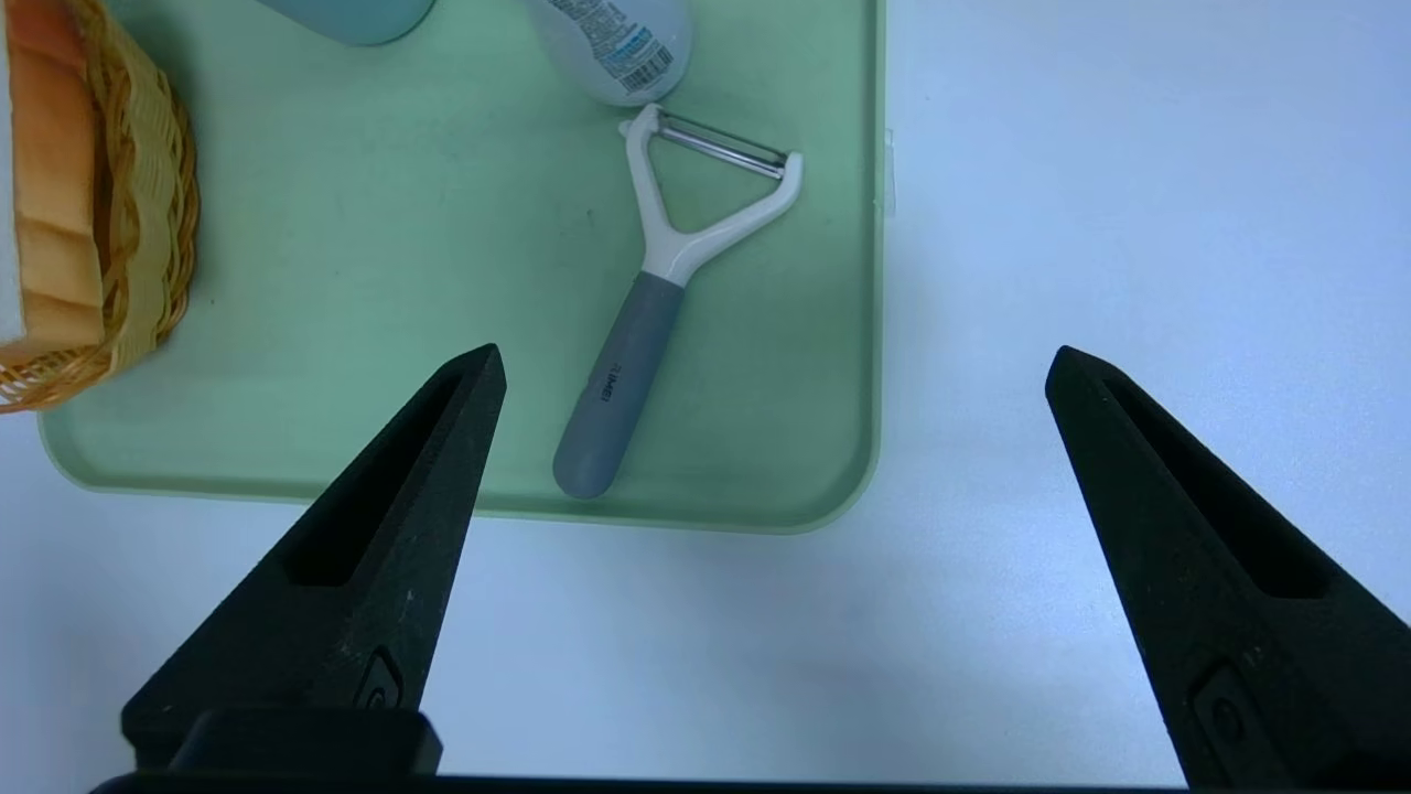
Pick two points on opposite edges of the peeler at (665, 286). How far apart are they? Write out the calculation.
True size ≈ 14.0 cm
Opposite edges: (594, 497), (719, 130)
Apparent size = sqrt((719 - 594)^2 + (497 - 130)^2) = 388 px
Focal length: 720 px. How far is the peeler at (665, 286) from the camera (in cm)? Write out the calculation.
Depth = focal length * true size / apparent size = 720 * 14.0 / 388 = 26.0 cm
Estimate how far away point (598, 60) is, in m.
0.224
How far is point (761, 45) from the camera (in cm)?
25.5
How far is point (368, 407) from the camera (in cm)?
30.1
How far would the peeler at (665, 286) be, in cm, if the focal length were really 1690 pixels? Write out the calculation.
Depth = focal length * true size / apparent size = 1690 * 14.0 / 388 = 61.0 cm
